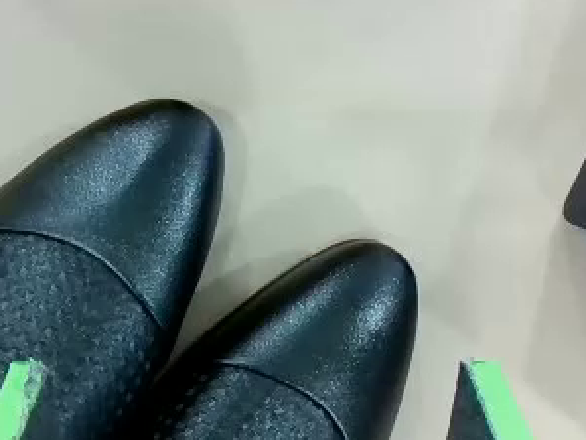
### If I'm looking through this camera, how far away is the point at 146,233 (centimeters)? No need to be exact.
It's about 22 centimeters away.

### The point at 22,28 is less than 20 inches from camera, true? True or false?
true

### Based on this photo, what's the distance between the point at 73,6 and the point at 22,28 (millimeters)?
~22 millimeters

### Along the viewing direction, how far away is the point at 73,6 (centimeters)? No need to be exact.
Depth: 26 centimeters.

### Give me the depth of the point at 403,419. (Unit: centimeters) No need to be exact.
Approximately 28 centimeters.

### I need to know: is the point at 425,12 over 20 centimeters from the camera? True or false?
true

